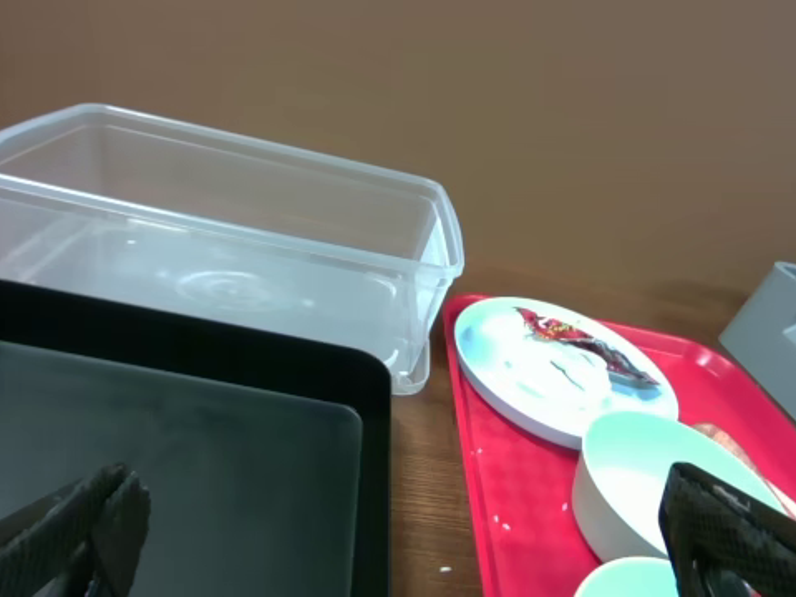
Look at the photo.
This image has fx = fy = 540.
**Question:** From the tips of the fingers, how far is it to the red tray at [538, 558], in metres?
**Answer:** 0.236 metres from the fingertips.

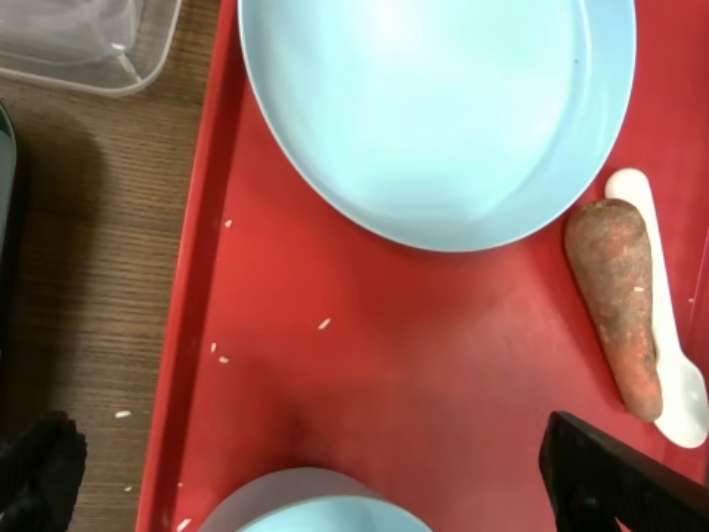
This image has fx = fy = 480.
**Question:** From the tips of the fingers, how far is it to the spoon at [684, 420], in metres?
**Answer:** 0.267 metres from the fingertips.

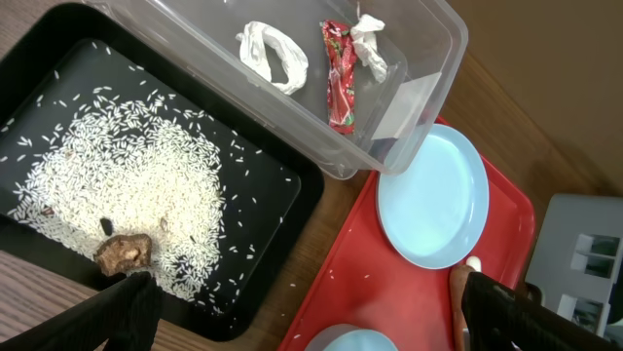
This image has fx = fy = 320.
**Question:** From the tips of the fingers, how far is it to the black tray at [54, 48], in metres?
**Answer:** 0.302 metres from the fingertips.

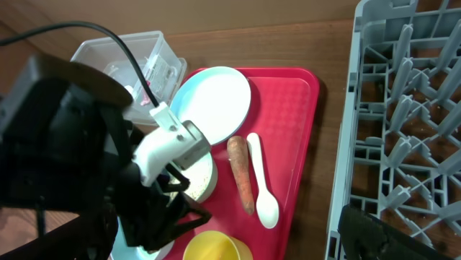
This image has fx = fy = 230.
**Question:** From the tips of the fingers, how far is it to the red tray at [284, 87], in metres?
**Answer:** 0.375 metres from the fingertips.

